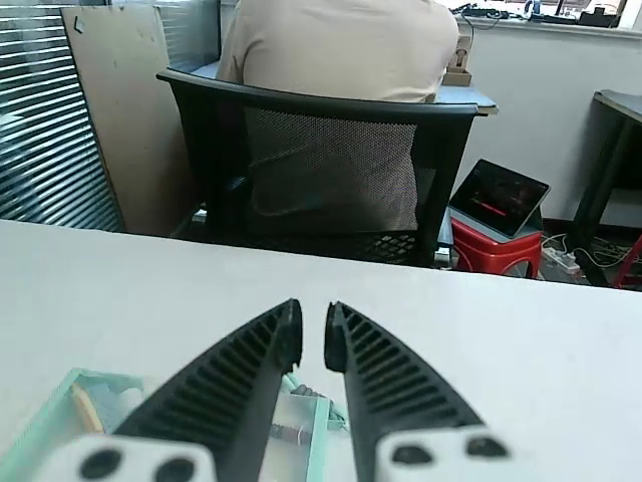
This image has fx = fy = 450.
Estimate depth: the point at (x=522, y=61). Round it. 1.9 meters
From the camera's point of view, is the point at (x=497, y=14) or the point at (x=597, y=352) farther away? The point at (x=497, y=14)
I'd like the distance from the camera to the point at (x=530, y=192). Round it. 1.6 meters
